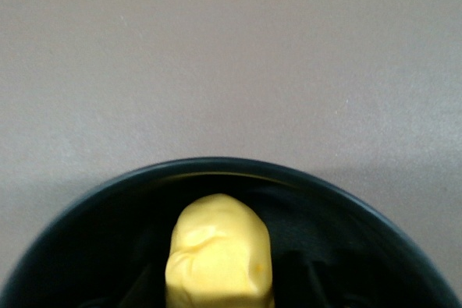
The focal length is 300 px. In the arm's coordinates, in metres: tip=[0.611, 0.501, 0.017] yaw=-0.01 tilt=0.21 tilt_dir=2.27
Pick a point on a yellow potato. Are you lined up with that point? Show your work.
Yellow potato: at (219, 263)
Spot straight below the gripper: (231, 270)
Error right in the image: about 0.005 m (measured in the arm's xy plane; from this camera angle, the point appears left of the landing spot)
Error up in the image: about 0.018 m
Image right, in the arm's axes = (cos(yaw), sin(yaw)) = (cos(-0.01), sin(-0.01)) = (1.000, -0.010)
Image up, in the arm's axes = (-sin(yaw), cos(yaw)) = (0.010, 1.000)
Move = error right * image right + error up * image up = 0.005 * (1.000, -0.010) + 0.018 * (0.010, 1.000) = (0.005, 0.018) m
Goal = tip + move = (0.611, 0.501) + (0.005, 0.018) = (0.616, 0.519) m
Length of the move = sqrt(0.005^2 + 0.018^2) = 0.019 m
Lined up (within 0.02 m)? 0.019 < 0.02, so yes
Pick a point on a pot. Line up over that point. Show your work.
Pot: at (85, 237)
Spot straight below the gripper: (231, 270)
Error right in the image: about -0.052 m
Error up in the image: about 0.027 m
Image right, in the arm's axes = (cos(yaw), sin(yaw)) = (cos(-0.01), sin(-0.01)) = (1.000, -0.010)
Image up, in the arm's axes = (-sin(yaw), cos(yaw)) = (0.010, 1.000)
Move = error right * image right + error up * image up = -0.052 * (1.000, -0.010) + 0.027 * (0.010, 1.000) = (-0.052, 0.028) m
Goal = tip + move = (0.611, 0.501) + (-0.052, 0.028) = (0.559, 0.529) m
Length of the move = sqrt((-0.052)^2 + 0.028^2) = 0.059 m
Lined up already (within 0.02 m)? 0.059 >= 0.02, so no
